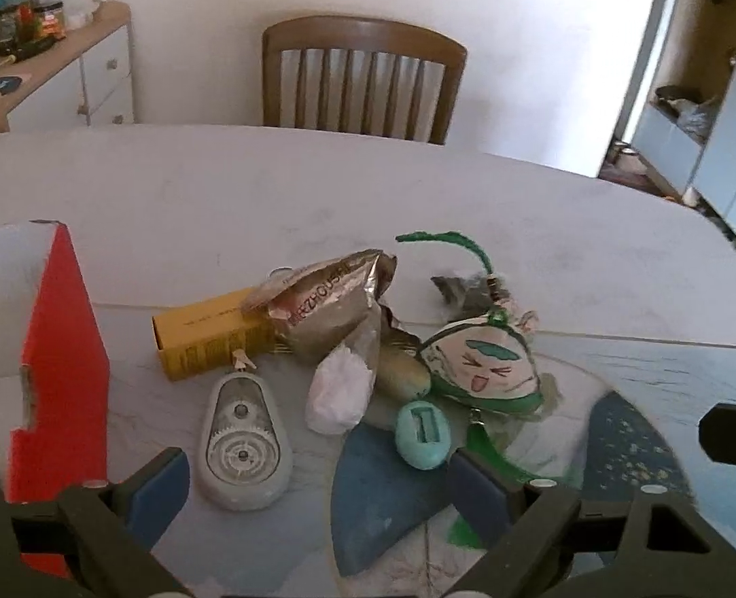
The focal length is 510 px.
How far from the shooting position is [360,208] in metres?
0.450

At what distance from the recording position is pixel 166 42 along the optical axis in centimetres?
101.6

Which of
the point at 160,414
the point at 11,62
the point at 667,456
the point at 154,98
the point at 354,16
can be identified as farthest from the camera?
the point at 154,98

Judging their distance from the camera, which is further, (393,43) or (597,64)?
(597,64)

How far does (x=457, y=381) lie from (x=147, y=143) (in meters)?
0.426

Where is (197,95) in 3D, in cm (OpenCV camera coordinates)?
(-40.1, -50.0, 111.6)

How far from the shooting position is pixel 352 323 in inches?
10.94

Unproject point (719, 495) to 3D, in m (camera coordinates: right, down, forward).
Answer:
(0.252, 0.130, 0.275)

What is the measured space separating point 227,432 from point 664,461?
284 mm

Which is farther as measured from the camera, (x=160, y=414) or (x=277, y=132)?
(x=277, y=132)

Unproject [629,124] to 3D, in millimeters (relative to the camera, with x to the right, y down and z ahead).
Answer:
(1593, -1068, 2662)

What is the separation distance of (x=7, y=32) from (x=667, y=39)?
3.093 m

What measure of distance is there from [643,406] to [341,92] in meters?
0.980

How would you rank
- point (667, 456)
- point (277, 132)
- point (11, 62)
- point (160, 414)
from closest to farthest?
point (160, 414) → point (667, 456) → point (277, 132) → point (11, 62)

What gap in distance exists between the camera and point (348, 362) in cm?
27.4

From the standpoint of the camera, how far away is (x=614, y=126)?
1.265 m

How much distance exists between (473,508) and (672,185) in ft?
9.548

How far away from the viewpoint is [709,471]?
0.289 metres

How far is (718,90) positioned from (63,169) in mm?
3072

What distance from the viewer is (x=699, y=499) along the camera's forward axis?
0.271 meters

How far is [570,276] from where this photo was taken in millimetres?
427

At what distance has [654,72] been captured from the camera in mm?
2446

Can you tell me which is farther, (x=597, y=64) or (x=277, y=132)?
(x=597, y=64)
